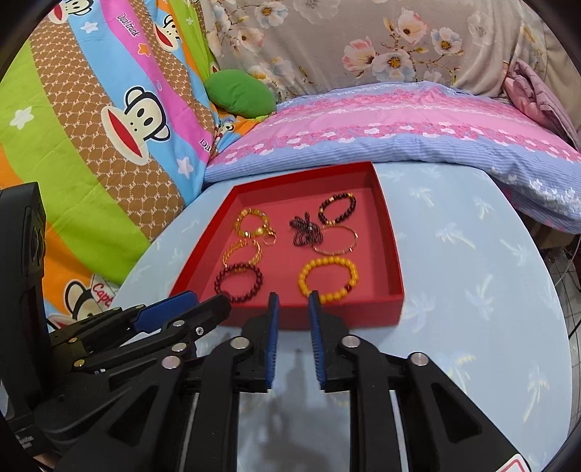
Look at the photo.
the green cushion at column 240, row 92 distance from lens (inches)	31
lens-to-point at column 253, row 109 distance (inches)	33
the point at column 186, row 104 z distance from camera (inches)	22
